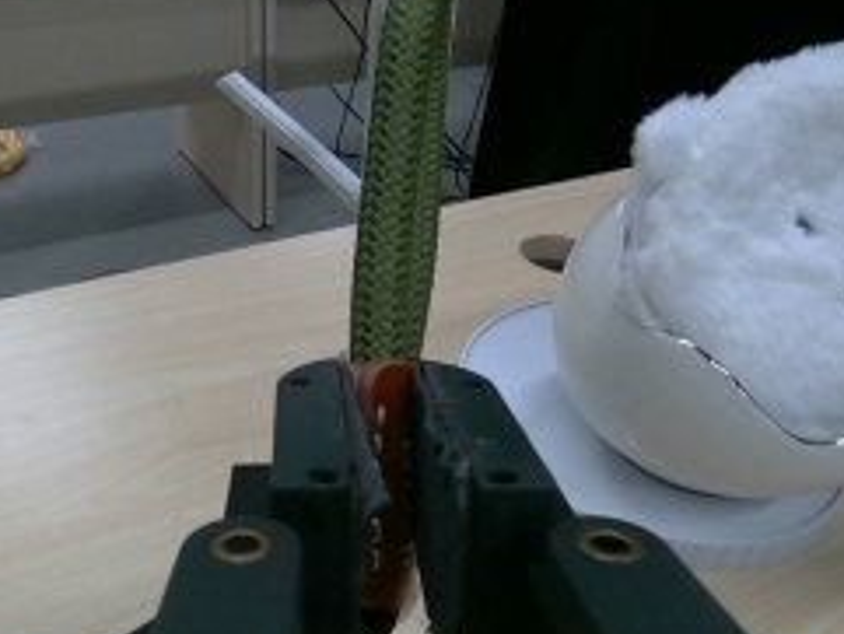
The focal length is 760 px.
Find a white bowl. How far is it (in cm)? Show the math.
Position in the image: (667, 404)
Opposite edges: (560, 284), (833, 486)
Apparent size = sqrt((833 - 560)**2 + (486 - 284)**2) = 340 px
Actual size ~ 11.7 cm
Depth = focal length * actual size / apparent size = 760 * 11.7 / 340 = 26.2 cm
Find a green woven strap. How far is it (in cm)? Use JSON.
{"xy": [386, 292], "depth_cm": 11.3}
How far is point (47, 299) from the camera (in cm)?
41.3
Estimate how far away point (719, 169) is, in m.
0.25
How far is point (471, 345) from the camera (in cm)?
36.9
